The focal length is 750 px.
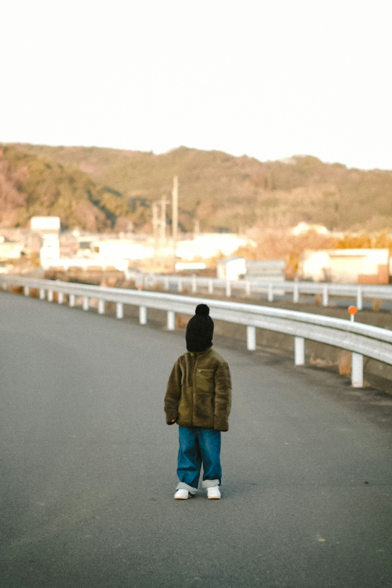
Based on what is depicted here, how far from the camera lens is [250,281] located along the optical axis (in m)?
31.7

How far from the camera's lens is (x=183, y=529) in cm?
457

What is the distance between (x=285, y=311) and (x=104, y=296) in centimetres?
1225

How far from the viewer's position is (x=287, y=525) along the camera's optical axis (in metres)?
4.61

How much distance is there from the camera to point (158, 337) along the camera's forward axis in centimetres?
1706

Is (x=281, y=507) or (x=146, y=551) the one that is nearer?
(x=146, y=551)

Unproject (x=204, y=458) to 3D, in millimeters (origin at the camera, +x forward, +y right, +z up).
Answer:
(5305, 62, -1158)

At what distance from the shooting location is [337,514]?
4.86m

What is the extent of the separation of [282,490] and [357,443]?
67.2 inches

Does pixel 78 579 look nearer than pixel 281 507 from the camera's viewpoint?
Yes

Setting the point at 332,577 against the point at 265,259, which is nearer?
the point at 332,577

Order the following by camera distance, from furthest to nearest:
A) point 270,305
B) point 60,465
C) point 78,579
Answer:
point 270,305 > point 60,465 > point 78,579

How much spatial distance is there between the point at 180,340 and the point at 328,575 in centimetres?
1257

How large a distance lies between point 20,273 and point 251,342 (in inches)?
2039

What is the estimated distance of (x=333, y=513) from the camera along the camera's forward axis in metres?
4.87

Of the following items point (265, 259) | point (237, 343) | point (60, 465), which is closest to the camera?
point (60, 465)

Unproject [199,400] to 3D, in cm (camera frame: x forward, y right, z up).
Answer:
(527, 3, -75)

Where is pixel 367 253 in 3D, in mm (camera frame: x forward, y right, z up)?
(47062, 10688, 2520)

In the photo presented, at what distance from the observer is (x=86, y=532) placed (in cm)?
449

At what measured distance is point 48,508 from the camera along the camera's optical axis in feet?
16.3

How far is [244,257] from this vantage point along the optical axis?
7219 cm

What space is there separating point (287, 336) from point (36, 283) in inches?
708

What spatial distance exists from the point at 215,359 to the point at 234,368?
674 centimetres
